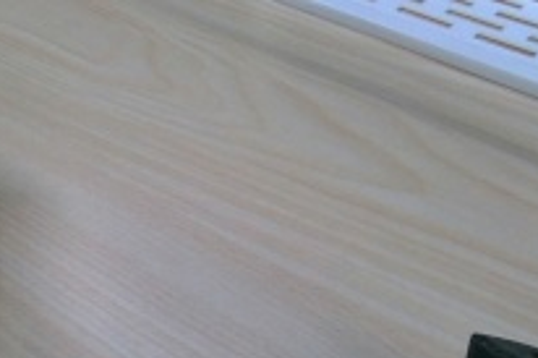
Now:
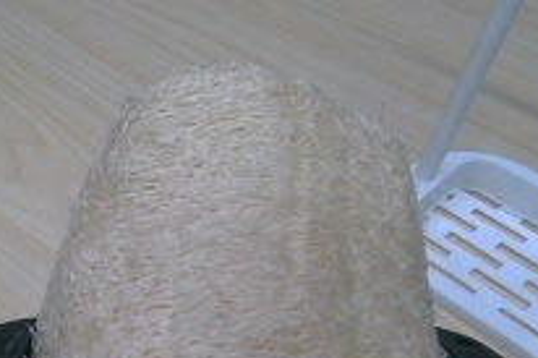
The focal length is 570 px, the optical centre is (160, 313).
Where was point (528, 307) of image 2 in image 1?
[423, 2]
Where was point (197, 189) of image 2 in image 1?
out of view
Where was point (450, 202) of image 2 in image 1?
out of view
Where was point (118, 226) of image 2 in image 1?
out of view
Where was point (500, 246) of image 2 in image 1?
out of view
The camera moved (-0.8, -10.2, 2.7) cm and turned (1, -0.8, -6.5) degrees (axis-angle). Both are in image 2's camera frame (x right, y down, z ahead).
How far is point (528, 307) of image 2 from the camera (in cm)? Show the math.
Same point in image 1: (423, 2)
Lens distortion: small
With the camera's turn undone = (423, 2) rotated by (-1, 0.8, 6.5) degrees = (463, 45)
Shift in y = 45 - 307 = -262 px
Pixels from centre = 45 - 313 = -268 px
Depth = (focal length * move down - pixels from centre * move ahead) / shift = (570 * (-10.2) - (-268) * 2.7) / (-262) = (-5814 - (-723.6)) / (-262) = -5090.4 / (-262) = 19.4 cm
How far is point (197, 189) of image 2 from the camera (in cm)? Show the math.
Same point in image 1: out of view, so can't triangulate
Estimated depth: about 8.0 cm
